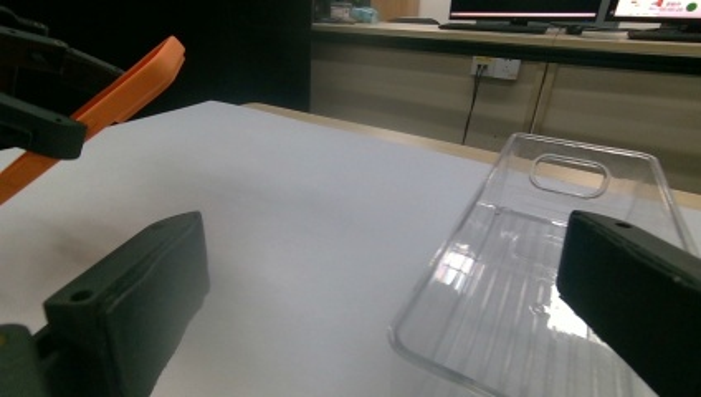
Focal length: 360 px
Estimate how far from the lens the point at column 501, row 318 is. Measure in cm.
Close to 21.9 cm.
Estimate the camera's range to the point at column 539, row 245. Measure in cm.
Depth: 28.3 cm.
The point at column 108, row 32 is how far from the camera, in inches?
40.6 in.
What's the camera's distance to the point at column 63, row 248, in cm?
Somewhere near 27.7 cm.
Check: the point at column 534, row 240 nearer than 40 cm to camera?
yes
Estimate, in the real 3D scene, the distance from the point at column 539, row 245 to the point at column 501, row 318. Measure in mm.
That's roughly 93 mm.
